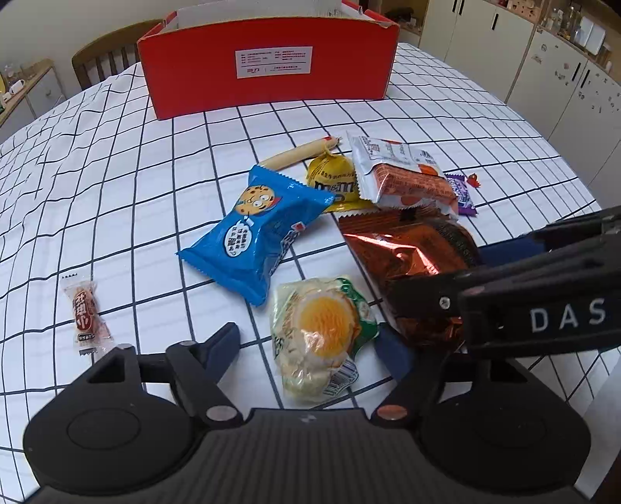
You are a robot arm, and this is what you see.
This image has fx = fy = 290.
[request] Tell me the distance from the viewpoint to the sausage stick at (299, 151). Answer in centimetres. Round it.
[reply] 24
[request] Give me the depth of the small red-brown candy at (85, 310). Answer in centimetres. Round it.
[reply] 15
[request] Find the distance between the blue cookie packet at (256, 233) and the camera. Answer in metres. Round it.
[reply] 0.17
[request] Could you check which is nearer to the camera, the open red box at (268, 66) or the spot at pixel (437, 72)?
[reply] open red box at (268, 66)
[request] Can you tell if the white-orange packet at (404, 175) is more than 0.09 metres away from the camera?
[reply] Yes
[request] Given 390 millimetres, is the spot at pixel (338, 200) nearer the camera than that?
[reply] Yes
